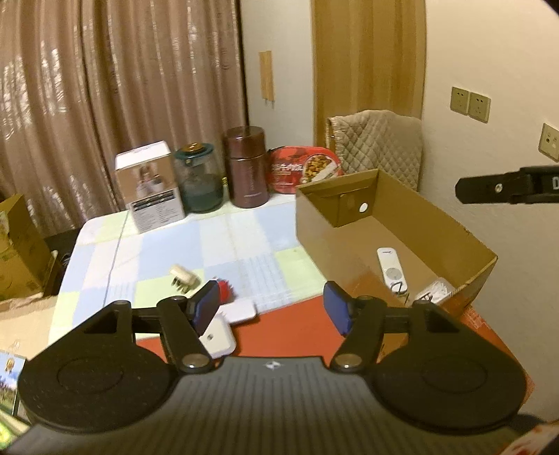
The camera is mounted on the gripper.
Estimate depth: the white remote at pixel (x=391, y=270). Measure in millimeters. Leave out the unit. 450
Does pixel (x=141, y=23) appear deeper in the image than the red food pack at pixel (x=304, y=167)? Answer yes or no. yes
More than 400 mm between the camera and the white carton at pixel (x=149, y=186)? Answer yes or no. yes
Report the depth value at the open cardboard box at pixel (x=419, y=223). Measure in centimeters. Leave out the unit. 46.4
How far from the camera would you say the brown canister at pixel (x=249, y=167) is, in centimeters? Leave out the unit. 62.3
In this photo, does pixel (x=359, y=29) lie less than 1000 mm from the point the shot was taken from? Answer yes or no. yes
